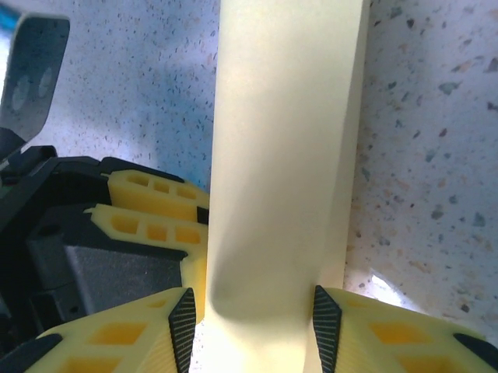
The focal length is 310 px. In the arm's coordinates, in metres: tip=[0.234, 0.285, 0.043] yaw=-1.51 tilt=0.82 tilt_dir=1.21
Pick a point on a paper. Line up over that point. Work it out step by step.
Paper: at (284, 155)
Going straight down, the gripper lands at: (258, 300)
Gap right in the image ≈ 0.008 m
Gap up in the image ≈ 0.045 m
Image right, in the arm's axes = (cos(yaw), sin(yaw)) = (cos(-1.51), sin(-1.51)) = (0.061, -0.998)
Image up, in the arm's axes = (-sin(yaw), cos(yaw)) = (0.998, 0.061)
Move = gap right × image right + gap up × image up = 0.008 × (0.061, -0.998) + 0.045 × (0.998, 0.061) = (0.045, -0.005) m
New position = tip + move = (0.234, 0.285) + (0.045, -0.005) = (0.279, 0.280) m
Distance to move = √(0.045² + (-0.005)²) = 0.045 m
Lined up already (within 0.02 m)? 0.045 ≥ 0.02, so no
